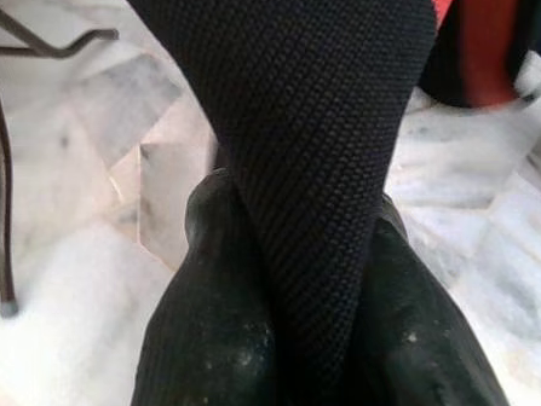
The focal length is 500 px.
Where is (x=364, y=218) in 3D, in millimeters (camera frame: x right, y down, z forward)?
(11, 2, 58)

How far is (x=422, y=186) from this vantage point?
87.6cm

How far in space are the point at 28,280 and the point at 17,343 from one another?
0.095 metres

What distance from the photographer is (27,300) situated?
735 millimetres

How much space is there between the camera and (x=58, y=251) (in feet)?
2.543

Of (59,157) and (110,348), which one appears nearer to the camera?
(110,348)

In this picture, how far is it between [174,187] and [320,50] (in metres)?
0.808

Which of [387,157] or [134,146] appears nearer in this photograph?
[387,157]

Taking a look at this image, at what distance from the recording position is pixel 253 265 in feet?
0.205

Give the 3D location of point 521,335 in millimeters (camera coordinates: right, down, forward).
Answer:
(374, 198, 761)

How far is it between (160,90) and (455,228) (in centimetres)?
59.7

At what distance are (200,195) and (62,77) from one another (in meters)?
0.978

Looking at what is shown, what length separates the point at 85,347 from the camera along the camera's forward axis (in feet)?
2.327

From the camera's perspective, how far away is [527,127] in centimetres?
95.0

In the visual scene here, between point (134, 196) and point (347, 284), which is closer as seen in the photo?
point (347, 284)

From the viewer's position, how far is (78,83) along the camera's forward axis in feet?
3.076

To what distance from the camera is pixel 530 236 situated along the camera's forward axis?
0.842 m
